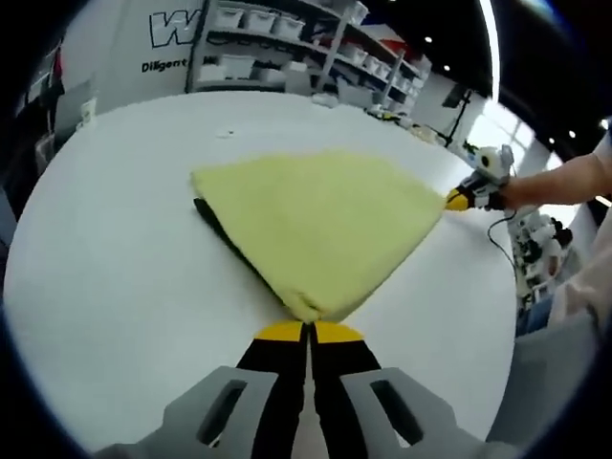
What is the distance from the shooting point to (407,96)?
137.94 inches

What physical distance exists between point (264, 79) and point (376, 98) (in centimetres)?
225.6

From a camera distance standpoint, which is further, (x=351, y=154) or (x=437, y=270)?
(x=351, y=154)

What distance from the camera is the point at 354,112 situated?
37.72 inches

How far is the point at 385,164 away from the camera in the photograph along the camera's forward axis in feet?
1.292

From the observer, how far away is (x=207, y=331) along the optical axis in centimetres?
10.7

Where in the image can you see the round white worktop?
(115, 287)

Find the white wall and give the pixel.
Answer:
(143, 43)

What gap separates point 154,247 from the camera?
0.135 meters

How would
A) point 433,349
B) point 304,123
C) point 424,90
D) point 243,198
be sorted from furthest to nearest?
point 424,90
point 304,123
point 243,198
point 433,349

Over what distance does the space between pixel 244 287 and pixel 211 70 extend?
2.046m

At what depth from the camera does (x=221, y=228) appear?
0.171m

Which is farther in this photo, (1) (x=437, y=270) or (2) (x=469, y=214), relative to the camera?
(2) (x=469, y=214)

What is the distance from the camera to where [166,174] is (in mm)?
203

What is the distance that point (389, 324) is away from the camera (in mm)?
144

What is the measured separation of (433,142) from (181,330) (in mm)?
1623

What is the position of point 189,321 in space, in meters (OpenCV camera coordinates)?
(-0.079, 0.061, 0.107)

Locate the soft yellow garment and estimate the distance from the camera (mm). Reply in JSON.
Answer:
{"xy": [320, 225], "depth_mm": 195}

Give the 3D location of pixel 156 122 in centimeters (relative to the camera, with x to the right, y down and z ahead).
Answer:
(-35.5, -24.6, 32.0)

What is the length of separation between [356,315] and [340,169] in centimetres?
22.4
